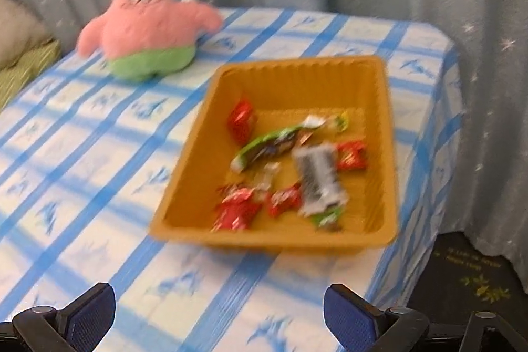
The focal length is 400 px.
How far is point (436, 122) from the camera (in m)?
0.482
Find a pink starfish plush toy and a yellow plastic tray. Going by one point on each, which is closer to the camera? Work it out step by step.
Pink starfish plush toy: at (146, 34), depth ~ 58.2 cm
Yellow plastic tray: at (286, 91), depth ~ 49.4 cm
Depths: 49.4 < 58.2
Closer: yellow plastic tray
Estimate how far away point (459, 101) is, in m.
0.607
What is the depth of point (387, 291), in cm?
37.3
